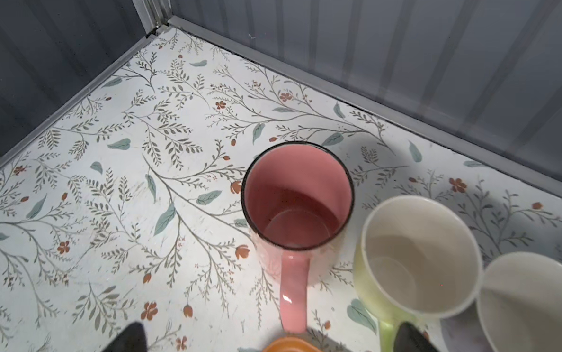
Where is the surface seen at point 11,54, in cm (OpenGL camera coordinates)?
(-37.9, 16.0, -42.7)

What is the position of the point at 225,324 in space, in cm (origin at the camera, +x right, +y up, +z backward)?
(-5.4, -13.2, -31.2)

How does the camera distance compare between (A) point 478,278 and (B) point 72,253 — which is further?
(B) point 72,253

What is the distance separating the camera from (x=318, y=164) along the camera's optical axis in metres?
0.27

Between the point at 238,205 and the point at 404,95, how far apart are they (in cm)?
26.0

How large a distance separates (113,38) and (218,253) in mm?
434

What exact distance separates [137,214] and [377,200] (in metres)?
0.28

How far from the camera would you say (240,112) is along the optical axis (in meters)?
0.44

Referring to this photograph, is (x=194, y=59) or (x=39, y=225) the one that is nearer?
(x=39, y=225)

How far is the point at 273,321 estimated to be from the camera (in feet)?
1.02

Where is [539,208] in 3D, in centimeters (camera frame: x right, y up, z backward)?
(27.8, -3.2, -35.3)

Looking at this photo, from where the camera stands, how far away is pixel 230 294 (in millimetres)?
325

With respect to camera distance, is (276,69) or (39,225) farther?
(276,69)

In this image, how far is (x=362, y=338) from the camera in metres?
0.30

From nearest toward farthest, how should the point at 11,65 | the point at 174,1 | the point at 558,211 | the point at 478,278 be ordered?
the point at 478,278 → the point at 558,211 → the point at 11,65 → the point at 174,1

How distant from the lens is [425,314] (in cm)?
21.2

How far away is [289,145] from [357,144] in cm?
16.7

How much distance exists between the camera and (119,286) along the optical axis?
332 millimetres

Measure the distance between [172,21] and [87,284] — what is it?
0.45 meters

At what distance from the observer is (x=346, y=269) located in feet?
1.09

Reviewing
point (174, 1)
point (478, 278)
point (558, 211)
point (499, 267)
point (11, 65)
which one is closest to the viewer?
point (478, 278)

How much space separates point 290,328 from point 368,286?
0.06m

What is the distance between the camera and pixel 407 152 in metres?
0.39
